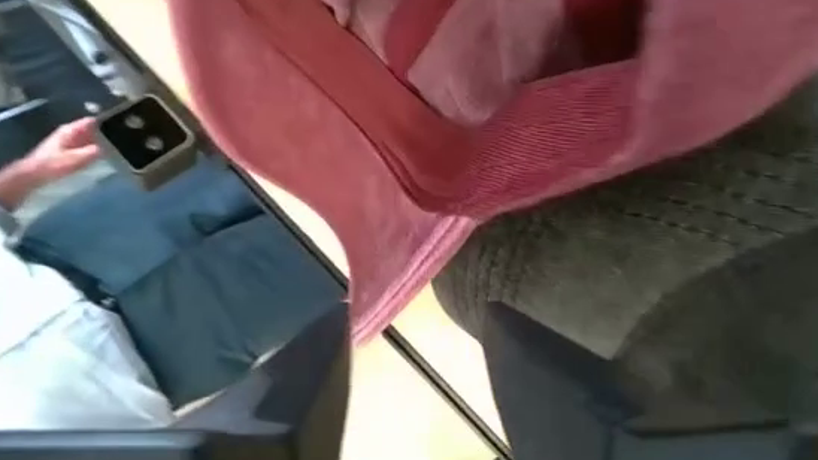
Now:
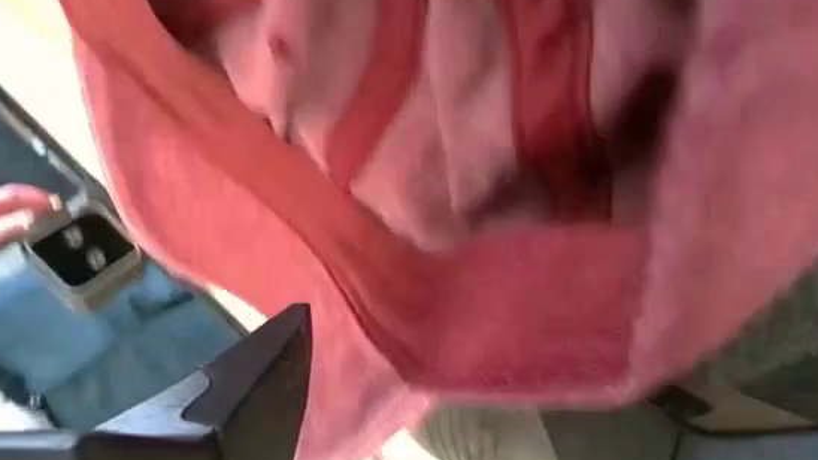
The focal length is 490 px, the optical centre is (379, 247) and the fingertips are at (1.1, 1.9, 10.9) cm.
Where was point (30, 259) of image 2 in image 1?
[100, 145]
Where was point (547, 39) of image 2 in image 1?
out of view
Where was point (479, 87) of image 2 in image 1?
out of view
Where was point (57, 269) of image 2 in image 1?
[122, 151]
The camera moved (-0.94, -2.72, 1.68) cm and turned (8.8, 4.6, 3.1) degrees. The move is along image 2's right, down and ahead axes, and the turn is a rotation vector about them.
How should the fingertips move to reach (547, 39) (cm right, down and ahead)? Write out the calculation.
Match in image 1: out of view, so can't triangulate
Depth ≈ 9.1 cm
Right of the camera = (x − centre x) × depth ÷ focal length = (547 − 379) × 9.1 ÷ 490 = 3.1 cm
Down from the camera = (y − centre y) × depth ÷ focal length = (39 − 247) × 9.1 ÷ 490 = -3.9 cm
From the fingertips = (right, down, depth) − fingertips = (3.1, -3.9, 9.1) − (1.1, 1.9, 10.9) = (2.0, -5.8, -1.8) cm
Between the fingers? no
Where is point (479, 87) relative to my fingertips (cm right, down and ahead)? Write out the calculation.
Match in image 1: out of view, so can't triangulate
Depth ≈ 9.9 cm
Right of the camera = (x − centre x) × depth ÷ focal length = (479 − 379) × 9.9 ÷ 490 = 2.0 cm
Down from the camera = (y − centre y) × depth ÷ focal length = (87 − 247) × 9.9 ÷ 490 = -3.2 cm
From the fingertips = (right, down, depth) − fingertips = (2.0, -3.2, 9.9) − (1.1, 1.9, 10.9) = (0.9, -5.1, -1.0) cm
Between the fingers? no
